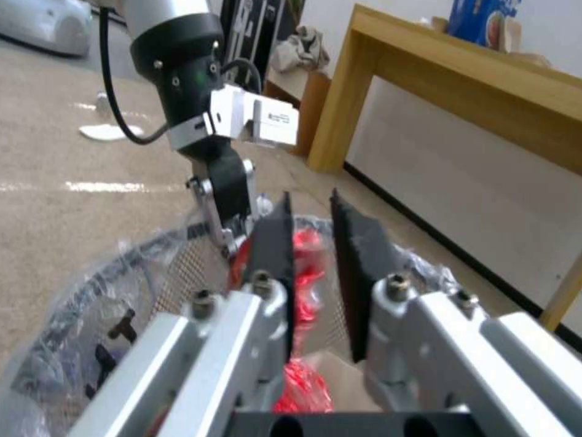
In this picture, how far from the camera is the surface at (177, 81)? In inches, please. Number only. 8.6
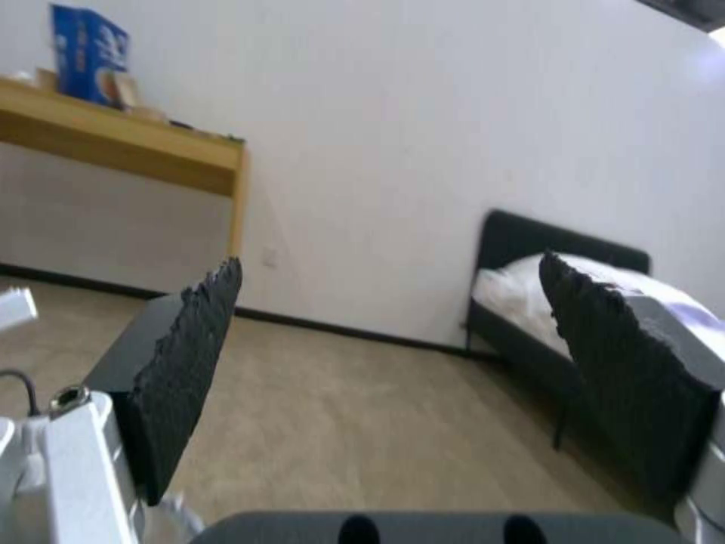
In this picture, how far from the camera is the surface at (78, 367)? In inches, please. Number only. 55.1
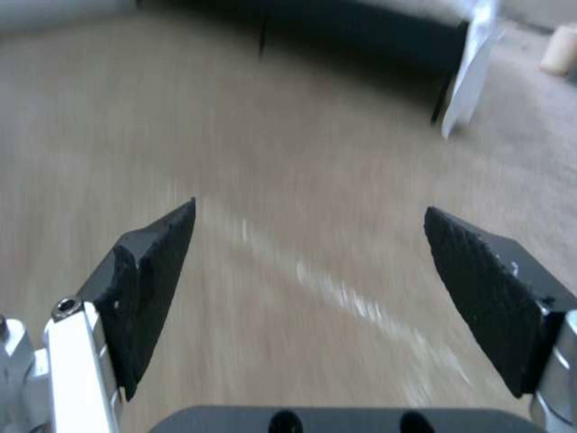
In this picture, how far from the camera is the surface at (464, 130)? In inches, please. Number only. 55.2
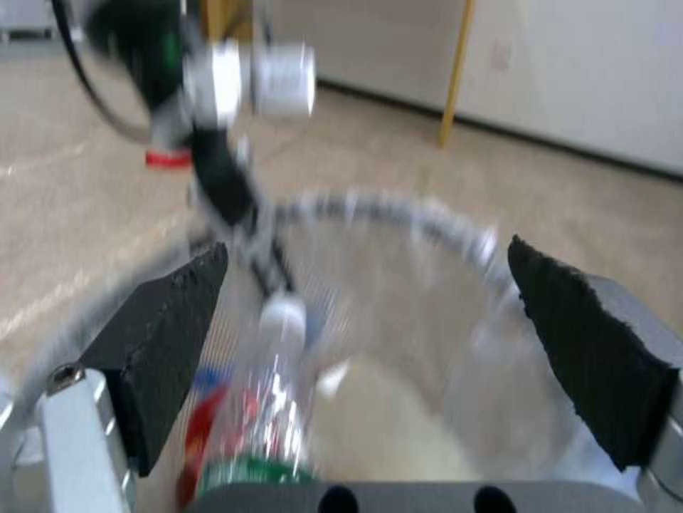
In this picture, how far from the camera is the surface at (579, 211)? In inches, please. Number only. 53.4
